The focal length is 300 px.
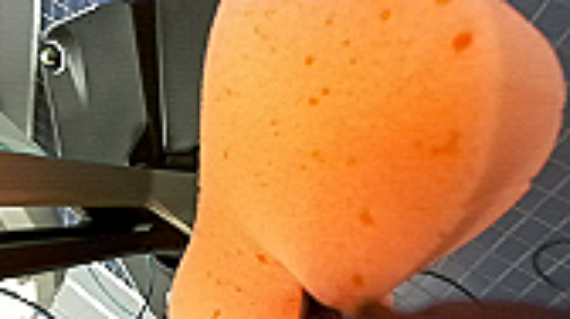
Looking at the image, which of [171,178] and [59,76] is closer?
[171,178]

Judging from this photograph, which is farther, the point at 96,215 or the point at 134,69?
the point at 134,69

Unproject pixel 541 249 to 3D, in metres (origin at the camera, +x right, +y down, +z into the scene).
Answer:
(0.513, 0.170, 0.570)

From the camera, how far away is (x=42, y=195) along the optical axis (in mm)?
218

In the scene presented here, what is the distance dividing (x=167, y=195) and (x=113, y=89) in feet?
0.91

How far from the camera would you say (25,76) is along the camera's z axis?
0.95m

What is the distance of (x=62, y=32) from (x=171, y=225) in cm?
41.7

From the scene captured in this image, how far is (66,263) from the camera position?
0.812 feet

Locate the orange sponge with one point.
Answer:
(357,144)

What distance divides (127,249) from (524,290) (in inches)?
29.61

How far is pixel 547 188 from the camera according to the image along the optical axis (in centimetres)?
53.5

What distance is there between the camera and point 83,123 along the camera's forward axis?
20.24 inches

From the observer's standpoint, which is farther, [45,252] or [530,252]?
[530,252]

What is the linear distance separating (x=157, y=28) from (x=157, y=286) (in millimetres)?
430

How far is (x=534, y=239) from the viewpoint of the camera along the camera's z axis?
569 mm

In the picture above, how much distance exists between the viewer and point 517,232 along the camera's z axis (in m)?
0.58

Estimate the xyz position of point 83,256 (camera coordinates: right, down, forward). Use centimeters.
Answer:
(-16.9, 8.2, 25.7)

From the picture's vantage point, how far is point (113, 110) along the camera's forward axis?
480mm
